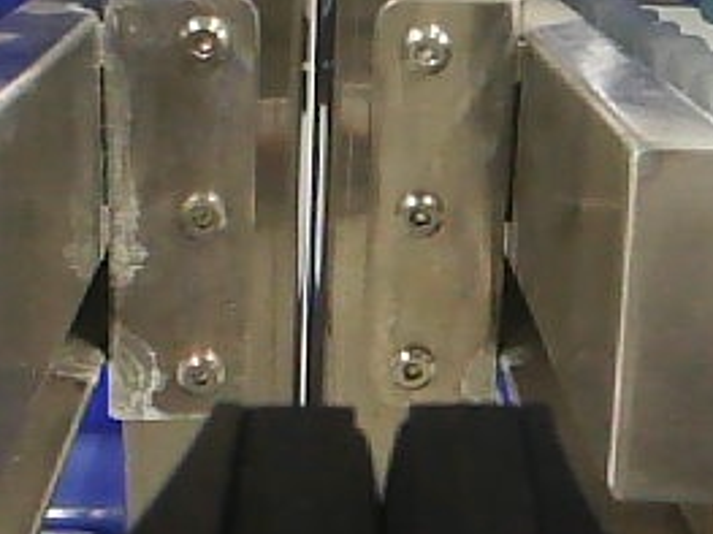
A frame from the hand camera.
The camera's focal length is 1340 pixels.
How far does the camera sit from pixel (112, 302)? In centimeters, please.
Estimated at 38.1 cm.

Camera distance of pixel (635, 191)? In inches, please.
Roughly 9.2 in.

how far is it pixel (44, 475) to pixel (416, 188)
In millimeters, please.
The distance is about 124 mm.

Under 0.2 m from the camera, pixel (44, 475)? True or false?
false

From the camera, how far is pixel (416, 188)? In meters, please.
0.374 m from the camera.

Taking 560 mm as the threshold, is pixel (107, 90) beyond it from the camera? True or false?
false

